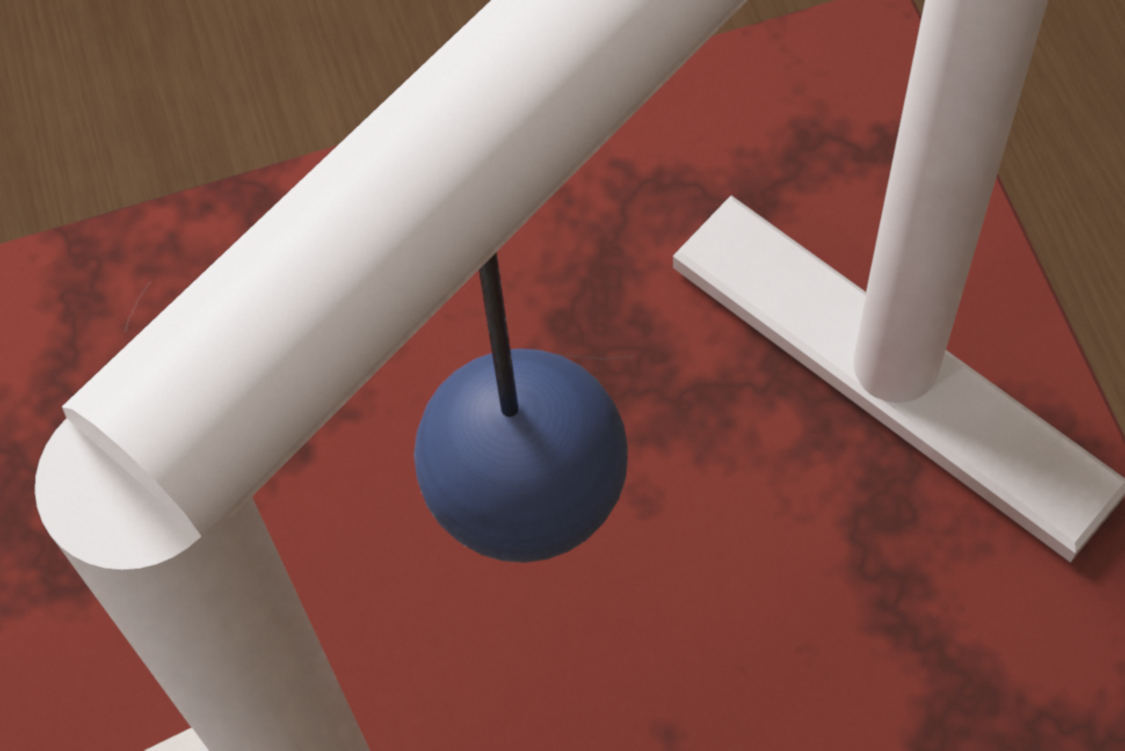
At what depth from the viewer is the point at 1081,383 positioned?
0.666 metres

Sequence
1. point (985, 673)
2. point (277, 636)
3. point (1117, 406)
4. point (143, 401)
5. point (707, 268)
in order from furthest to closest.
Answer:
point (1117, 406) → point (707, 268) → point (985, 673) → point (277, 636) → point (143, 401)

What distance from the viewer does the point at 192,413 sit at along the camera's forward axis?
27.8 cm

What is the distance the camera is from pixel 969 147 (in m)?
0.513

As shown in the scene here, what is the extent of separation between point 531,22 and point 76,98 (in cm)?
150.5

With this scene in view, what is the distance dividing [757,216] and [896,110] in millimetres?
72

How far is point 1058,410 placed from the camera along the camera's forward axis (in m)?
0.663

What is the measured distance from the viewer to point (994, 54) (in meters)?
0.476

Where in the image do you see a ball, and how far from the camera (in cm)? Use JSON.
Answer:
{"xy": [522, 458], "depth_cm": 39.1}

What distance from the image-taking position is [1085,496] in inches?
24.96

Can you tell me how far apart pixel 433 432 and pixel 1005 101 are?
0.181 meters

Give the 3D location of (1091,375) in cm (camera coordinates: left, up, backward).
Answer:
(-17.1, 0.0, -66.8)

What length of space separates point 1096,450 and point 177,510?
17.17 inches

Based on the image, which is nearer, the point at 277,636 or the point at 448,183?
the point at 448,183

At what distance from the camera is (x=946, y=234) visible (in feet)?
1.812

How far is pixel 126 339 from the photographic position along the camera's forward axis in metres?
0.687

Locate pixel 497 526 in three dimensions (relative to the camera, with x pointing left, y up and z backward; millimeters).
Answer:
(12, -29, -396)

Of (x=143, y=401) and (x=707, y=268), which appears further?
(x=707, y=268)
